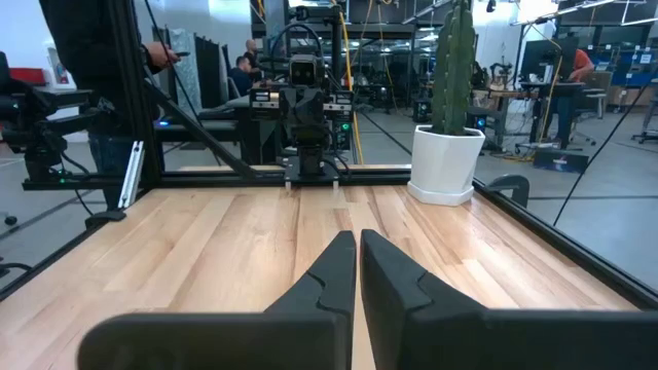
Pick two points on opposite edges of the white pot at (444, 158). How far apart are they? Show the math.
Real size ≈ 13.4 cm
Edge pixels: (441, 203), (449, 136)
Size in pixels = √((449 - 441)² + (203 - 136)²) = 67 px
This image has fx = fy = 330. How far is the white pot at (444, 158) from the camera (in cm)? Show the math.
Depth = focal length · real size / size in pixels = 330 · 13.4 / 67 = 66.0 cm
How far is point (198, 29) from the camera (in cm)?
576.0
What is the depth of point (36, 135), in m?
0.69
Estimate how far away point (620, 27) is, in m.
5.04
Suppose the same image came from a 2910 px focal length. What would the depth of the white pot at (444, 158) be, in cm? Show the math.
Depth = focal length · real size / size in pixels = 2910 · 13.4 / 67 = 582.0 cm
